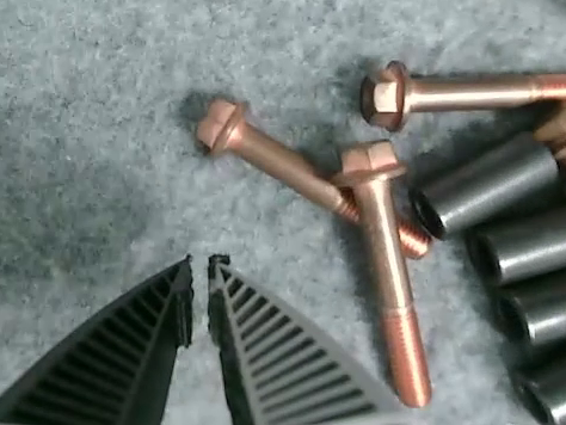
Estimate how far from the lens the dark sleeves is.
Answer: roughly 5.5 inches
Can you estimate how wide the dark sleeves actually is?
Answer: roughly 0.6 inches
